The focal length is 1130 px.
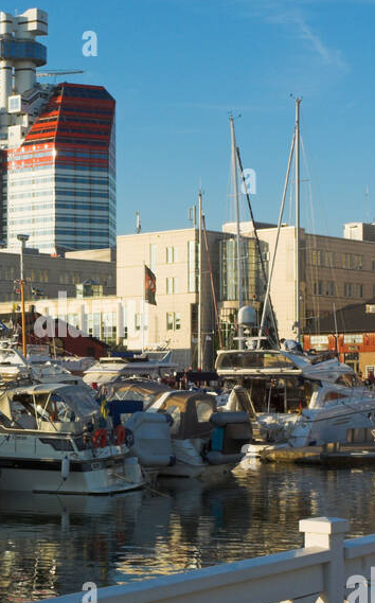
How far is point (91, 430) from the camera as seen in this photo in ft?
111

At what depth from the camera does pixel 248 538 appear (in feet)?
82.3

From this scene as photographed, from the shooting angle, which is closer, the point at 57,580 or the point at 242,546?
the point at 57,580

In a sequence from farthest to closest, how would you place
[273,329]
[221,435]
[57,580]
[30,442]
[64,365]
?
1. [273,329]
2. [64,365]
3. [221,435]
4. [30,442]
5. [57,580]

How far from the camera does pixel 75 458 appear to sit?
32.6m

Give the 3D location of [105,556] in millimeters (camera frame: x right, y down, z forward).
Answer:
(-1662, 5206, 22745)

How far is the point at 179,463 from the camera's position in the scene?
126 ft

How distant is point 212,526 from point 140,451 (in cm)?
1063

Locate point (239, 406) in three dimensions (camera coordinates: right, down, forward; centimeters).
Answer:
(219, 445, 4780)

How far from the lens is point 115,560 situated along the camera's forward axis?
22.3 metres

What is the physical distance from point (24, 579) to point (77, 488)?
39.8ft

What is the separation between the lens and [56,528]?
88.5 ft

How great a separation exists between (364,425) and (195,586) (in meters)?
44.8

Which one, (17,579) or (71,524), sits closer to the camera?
(17,579)

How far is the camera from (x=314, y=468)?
41715 mm

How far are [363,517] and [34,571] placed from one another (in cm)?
1019

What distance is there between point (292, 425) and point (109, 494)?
49.4 ft

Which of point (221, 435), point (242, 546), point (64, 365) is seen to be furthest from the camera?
point (64, 365)

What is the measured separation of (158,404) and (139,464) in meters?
5.92

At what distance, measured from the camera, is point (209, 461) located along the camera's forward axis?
39128 mm

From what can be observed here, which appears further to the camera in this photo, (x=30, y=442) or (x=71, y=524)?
(x=30, y=442)

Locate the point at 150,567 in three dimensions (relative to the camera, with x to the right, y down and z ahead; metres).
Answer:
(-0.69, 5.11, 21.50)

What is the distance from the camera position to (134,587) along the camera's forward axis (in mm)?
3559
